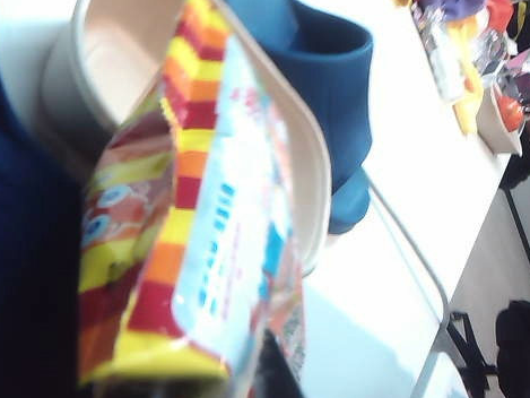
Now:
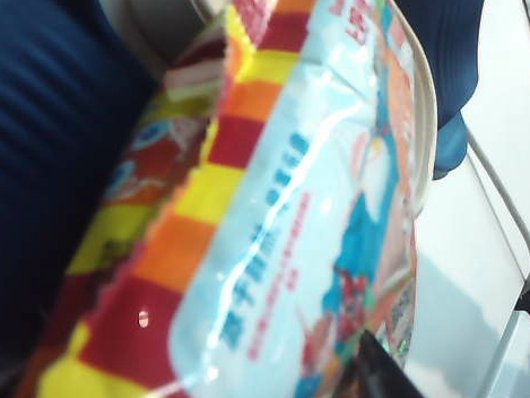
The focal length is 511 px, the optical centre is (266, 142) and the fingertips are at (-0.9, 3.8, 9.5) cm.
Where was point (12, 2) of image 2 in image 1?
out of view
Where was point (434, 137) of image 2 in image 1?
[327, 196]
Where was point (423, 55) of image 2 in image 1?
[314, 127]
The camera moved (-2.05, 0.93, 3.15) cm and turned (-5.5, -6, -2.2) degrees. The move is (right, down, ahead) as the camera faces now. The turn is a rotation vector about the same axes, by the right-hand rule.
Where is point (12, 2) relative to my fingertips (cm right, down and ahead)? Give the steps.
Same point in image 1: out of view, so can't triangulate
Depth: about 13.3 cm
Right of the camera = (x - centre x) * depth / focal length = (12 - 266) * 13.3 / 511 = -6.6 cm
Down from the camera = (y - centre y) * depth / focal length = (2 - 142) * 13.3 / 511 = -3.6 cm
From the fingertips = (right, down, depth) - fingertips = (-6.6, -3.6, 13.3) - (-0.9, 3.8, 9.5) = (-5.7, -7.4, 3.8) cm
Is that point where the fingertips would close? no
